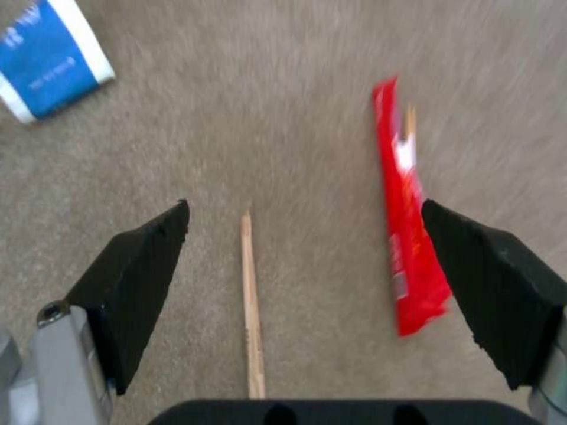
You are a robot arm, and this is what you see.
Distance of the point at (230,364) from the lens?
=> Roughly 34.4 centimetres
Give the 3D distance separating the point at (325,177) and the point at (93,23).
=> Roughly 41.3 centimetres
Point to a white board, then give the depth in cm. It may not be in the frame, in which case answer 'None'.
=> None
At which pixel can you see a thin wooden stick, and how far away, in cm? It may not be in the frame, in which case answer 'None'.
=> (252,308), 34.5 centimetres
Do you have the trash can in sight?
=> No
